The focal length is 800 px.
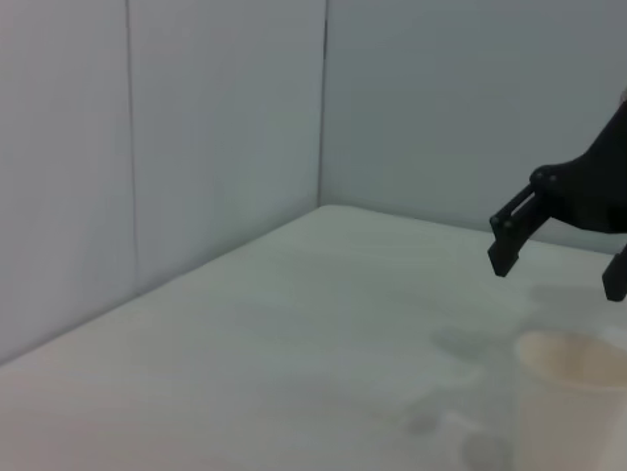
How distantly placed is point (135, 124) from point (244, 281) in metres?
0.176

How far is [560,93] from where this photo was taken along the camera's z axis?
84.6cm

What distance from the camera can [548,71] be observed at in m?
0.846

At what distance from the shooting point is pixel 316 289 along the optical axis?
0.734m

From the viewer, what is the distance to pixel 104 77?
61.1cm

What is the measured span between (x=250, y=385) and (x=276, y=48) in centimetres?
40.3

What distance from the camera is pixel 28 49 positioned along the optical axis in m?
0.540

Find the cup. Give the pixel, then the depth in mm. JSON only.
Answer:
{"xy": [572, 416], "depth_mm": 432}

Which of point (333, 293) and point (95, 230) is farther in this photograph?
point (333, 293)

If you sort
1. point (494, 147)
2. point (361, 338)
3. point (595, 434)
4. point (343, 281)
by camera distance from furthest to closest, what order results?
point (494, 147) > point (343, 281) > point (361, 338) > point (595, 434)

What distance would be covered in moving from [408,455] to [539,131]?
489mm

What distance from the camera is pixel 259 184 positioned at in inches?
33.57

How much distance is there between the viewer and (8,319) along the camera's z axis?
1.863 ft

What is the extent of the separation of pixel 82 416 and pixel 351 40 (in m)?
0.568

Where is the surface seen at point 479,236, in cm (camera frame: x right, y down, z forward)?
(19.2, 0.1, 92.1)

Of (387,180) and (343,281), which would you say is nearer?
(343,281)

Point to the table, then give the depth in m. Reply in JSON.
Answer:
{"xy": [194, 445], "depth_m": 0.484}

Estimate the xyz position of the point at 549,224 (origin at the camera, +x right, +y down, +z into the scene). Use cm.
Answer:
(26.9, -1.2, 90.9)

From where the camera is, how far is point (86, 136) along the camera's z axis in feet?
1.979
